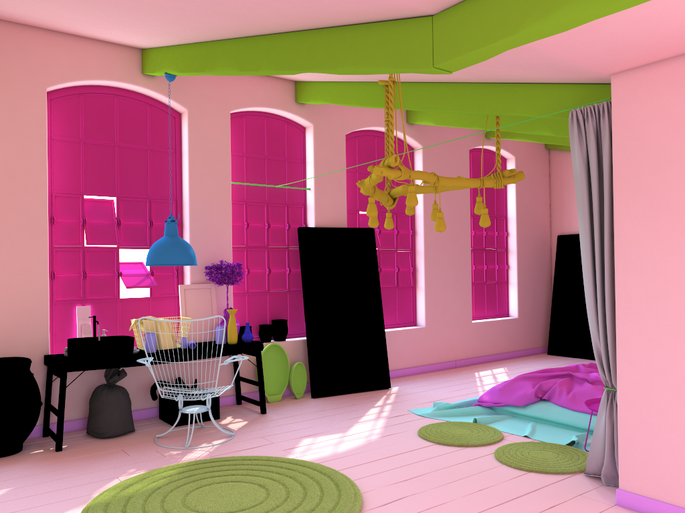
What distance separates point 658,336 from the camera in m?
3.80

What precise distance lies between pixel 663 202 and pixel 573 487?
2.14m

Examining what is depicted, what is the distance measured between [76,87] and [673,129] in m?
5.72

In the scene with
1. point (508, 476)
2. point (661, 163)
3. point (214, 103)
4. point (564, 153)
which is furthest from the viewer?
point (564, 153)

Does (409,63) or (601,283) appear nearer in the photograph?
(409,63)

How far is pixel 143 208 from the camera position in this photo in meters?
6.83

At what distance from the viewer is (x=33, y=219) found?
594 centimetres

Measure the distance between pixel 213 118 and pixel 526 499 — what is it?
534 cm

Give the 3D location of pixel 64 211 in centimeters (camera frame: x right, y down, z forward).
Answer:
(-296, -55, 632)

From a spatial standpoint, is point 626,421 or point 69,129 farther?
point 69,129

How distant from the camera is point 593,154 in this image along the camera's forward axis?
420 cm

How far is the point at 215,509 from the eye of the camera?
393 centimetres

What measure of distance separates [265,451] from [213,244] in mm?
2744

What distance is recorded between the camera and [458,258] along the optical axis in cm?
970

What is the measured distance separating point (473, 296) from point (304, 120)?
4362 millimetres

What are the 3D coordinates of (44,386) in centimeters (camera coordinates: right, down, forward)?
(-301, 124, 598)

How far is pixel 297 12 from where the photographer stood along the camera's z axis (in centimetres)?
347

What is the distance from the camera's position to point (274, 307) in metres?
7.85

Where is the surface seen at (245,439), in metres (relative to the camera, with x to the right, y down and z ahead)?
(-0.94, 1.70, 5.73)

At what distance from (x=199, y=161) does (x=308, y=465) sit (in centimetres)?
388

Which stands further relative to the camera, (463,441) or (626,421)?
(463,441)

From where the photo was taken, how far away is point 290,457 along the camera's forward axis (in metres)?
5.15

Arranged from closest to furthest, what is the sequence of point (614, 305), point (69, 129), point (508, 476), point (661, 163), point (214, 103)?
point (661, 163), point (614, 305), point (508, 476), point (69, 129), point (214, 103)
